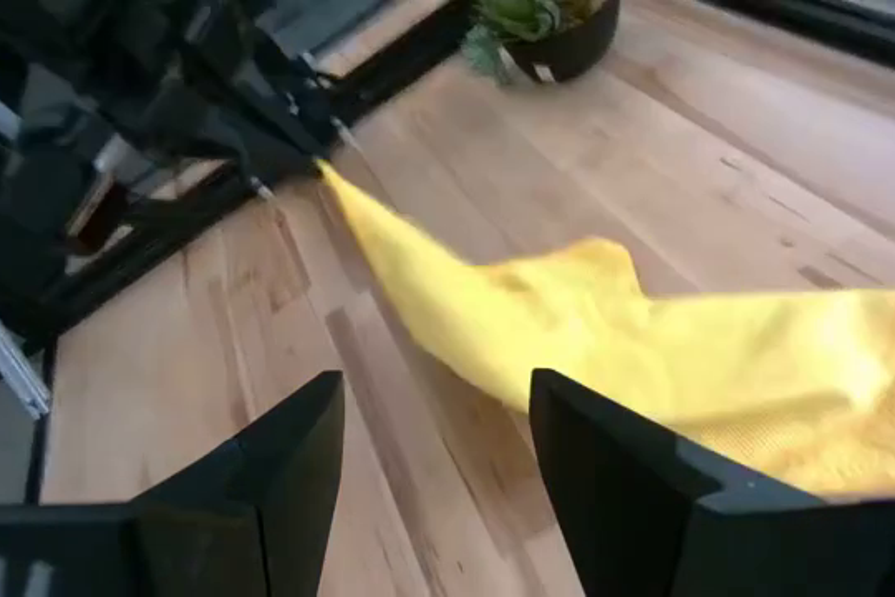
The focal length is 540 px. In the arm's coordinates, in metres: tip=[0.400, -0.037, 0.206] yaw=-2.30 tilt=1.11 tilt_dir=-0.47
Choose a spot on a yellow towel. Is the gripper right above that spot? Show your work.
Yellow towel: pixel (771, 372)
Where the gripper would land: (618, 592)
Error right in the image ≈ 0.098 m
Error up in the image ≈ 0.087 m
Image right, in the arm's axes = (cos(yaw), sin(yaw)) = (cos(-2.30), sin(-2.30)) = (-0.666, -0.746)
Image up, in the arm's axes = (-sin(yaw), cos(yaw)) = (0.746, -0.666)
Move = error right × image right + error up × image up = 0.098 × (-0.666, -0.746) + 0.087 × (0.746, -0.666) = (0.000, -0.131) m
Target = tip + move = (0.400, -0.037) + (0.000, -0.131) = (0.400, -0.168) m
Distance to move = √(0.000² + (-0.131)²) = 0.131 m
Lined up (within 0.02 m)? 0.131 ≥ 0.02, so no
